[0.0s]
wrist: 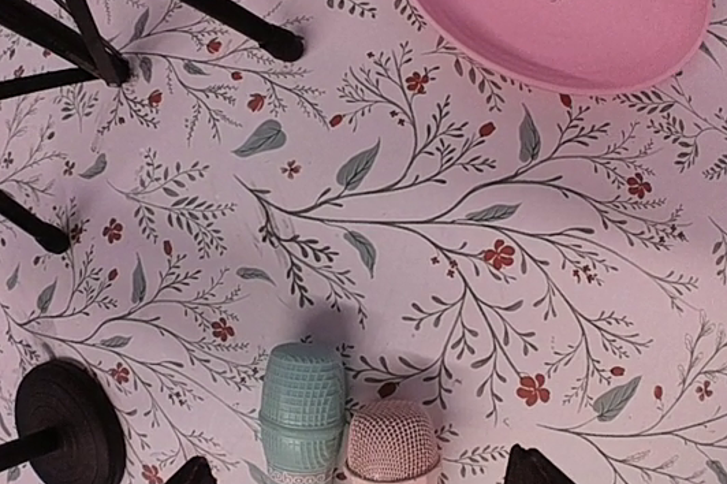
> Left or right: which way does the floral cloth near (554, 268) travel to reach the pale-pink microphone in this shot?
left
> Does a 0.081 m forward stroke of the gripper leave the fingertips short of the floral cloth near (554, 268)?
yes
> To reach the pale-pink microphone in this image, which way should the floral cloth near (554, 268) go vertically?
down
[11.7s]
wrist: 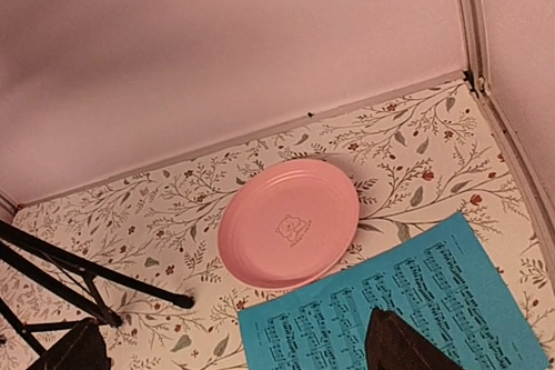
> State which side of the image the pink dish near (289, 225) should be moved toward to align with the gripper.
left
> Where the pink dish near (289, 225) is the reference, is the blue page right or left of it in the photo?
right
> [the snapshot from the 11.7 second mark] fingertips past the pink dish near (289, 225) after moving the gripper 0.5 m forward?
yes
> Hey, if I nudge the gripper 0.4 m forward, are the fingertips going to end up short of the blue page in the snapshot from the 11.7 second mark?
no
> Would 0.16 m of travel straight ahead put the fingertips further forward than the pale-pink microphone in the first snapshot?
yes
